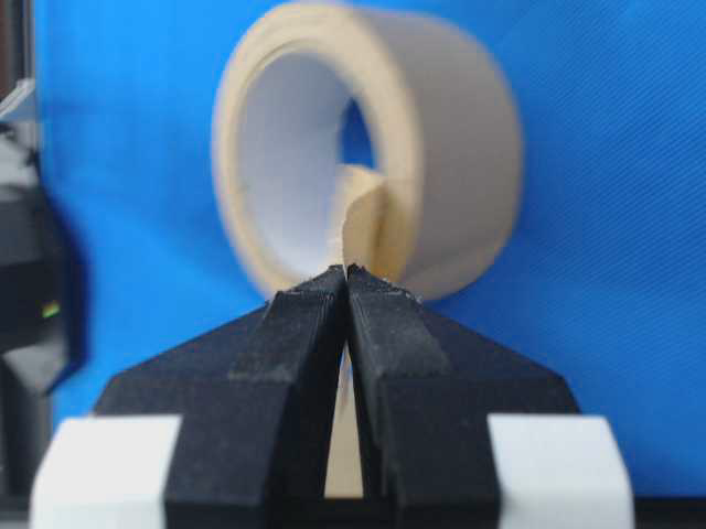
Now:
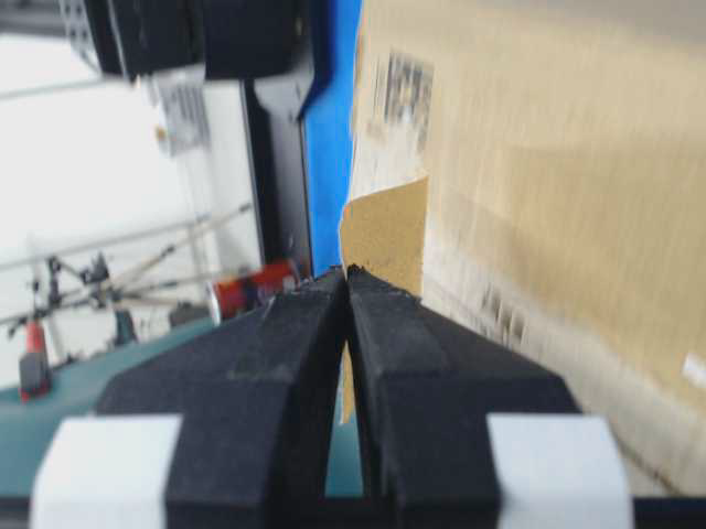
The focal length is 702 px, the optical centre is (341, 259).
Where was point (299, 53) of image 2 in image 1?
[50, 337]
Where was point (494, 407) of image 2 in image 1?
on the gripper
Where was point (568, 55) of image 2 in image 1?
out of view
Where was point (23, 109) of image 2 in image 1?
out of view
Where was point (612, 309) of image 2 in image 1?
out of view
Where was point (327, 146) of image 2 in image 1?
hidden
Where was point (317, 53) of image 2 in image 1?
[69, 341]
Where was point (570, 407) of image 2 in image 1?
on the gripper
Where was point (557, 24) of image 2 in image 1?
out of view
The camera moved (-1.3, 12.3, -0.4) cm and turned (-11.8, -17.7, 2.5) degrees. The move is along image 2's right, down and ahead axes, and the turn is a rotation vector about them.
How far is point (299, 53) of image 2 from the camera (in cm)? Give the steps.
Match in image 1: (50, 337)
Lens distortion: small
Without the rotation = (50, 337) rotated by (11.8, 17.7, -2.5) degrees = (283, 198)
Disparity in y = 198 - 53 = 145 px
Pixels from centre = 198 - 259 = -61 px
Depth = (focal length * move down - pixels from centre * move ahead) / disparity = (702 * 12.3 - (-61) * (-0.4)) / 145 = (8634.6 - 24.4) / 145 = 8610.2 / 145 = 59.4 cm
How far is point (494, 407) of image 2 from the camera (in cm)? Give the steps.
Match in image 1: it moves with the camera, so can't triangulate
Depth ~ 7.2 cm
